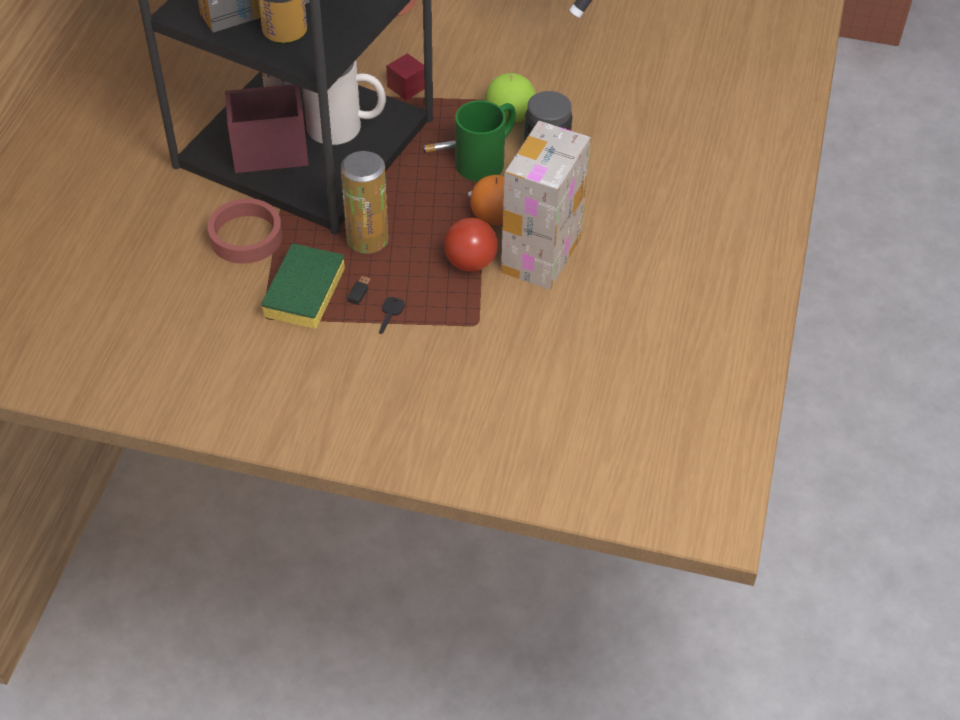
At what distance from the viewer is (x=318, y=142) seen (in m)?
1.957

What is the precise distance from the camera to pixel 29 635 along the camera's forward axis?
2.360 meters

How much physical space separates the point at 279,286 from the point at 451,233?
8.66 inches

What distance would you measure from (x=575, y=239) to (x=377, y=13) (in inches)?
14.61

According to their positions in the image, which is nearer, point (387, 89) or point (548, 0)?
point (387, 89)

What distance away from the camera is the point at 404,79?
200.8cm

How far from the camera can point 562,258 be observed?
5.967ft

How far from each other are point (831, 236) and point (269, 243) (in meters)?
1.497

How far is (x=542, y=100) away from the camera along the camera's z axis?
6.232ft

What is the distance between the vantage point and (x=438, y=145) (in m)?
1.965

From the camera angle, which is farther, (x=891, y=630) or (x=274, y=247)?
(x=891, y=630)

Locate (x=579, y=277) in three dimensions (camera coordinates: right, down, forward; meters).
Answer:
(0.125, -0.103, 1.832)

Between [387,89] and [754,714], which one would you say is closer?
[387,89]

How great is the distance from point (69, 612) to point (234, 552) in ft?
0.928

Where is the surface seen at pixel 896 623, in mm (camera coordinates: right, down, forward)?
(685, 434, 2404)

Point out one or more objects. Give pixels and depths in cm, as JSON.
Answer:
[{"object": "battery", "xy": [439, 146], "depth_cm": 196.5}, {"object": "key", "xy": [391, 310], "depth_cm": 178.7}]

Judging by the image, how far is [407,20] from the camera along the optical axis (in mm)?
2150

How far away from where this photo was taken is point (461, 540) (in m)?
2.494
